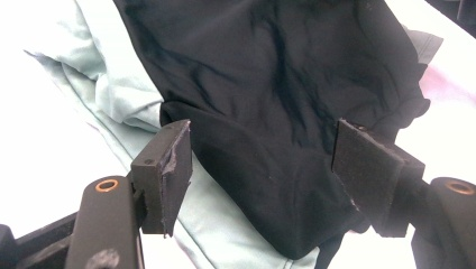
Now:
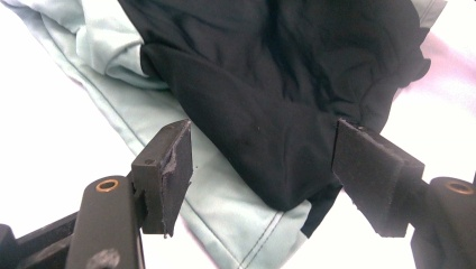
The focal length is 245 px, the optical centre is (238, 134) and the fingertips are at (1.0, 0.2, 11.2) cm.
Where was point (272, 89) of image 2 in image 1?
[282, 136]
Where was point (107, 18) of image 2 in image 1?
[129, 77]
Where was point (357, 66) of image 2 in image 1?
[360, 105]
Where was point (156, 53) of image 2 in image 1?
[175, 110]
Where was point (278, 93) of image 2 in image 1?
[288, 140]
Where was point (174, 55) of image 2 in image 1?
[192, 112]
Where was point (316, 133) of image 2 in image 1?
[323, 178]
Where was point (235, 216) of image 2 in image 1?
[246, 263]
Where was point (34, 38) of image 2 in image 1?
[52, 83]
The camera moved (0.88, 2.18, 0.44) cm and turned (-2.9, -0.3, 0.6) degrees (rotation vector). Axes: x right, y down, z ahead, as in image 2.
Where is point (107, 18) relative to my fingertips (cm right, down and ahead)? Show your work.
In image 1: (129, 77)
Lens distortion: small
Corrected for the turn = (129, 77) rotated by (2.9, 0.3, -0.6) degrees = (128, 65)
Shift in y = 65 - 18 = 47 px
Pixels from centre = 65 - 134 = -69 px
Depth = (focal length × move down - pixels from centre × move ahead) / shift = (245 × 2.18 - (-69) × 0.44) / 47 = (534.1 - (-30.36)) / 47 = 564.46 / 47 = 12.0 cm
Right of the camera = (x - centre x) × depth / focal length = (107 - 238) × 12.0 / 245 = -6.4 cm
Down from the camera = (y - centre y) × depth / focal length = (18 - 134) × 12.0 / 245 = -5.7 cm
From the fingertips = (right, down, depth) - fingertips = (-6.4, -5.7, 12.0) - (1.0, 0.2, 11.2) = (-7.4, -5.9, 0.8) cm
If I closed now, would that point be between the fingertips? no
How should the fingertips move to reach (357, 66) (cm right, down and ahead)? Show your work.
In image 1: (360, 105)
Lens distortion: small
Corrected for the turn = (360, 105) rotated by (2.9, 0.3, -0.6) degrees = (362, 91)
Shift in y = 91 - 66 = 25 px
Pixels from centre = 91 - 134 = -43 px
Depth = (focal length × move down - pixels from centre × move ahead) / shift = (245 × 2.18 - (-43) × 0.44) / 25 = (534.1 - (-18.92)) / 25 = 553.02 / 25 = 22.1 cm
Right of the camera ≈ 10.9 cm
Down from the camera ≈ -6.2 cm
From the fingertips = (right, down, depth) - fingertips = (10.9, -6.2, 22.1) - (1.0, 0.2, 11.2) = (9.9, -6.4, 10.9) cm
If I closed now, would that point be between the fingertips? no
